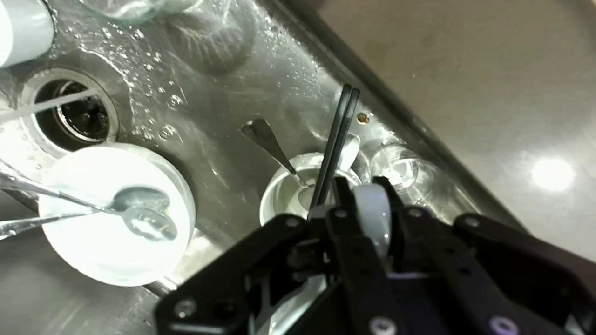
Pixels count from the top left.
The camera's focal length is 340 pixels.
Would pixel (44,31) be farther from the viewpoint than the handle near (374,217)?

yep

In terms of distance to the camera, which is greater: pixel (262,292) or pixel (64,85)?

pixel (64,85)

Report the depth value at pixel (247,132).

396 millimetres

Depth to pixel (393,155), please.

384 millimetres

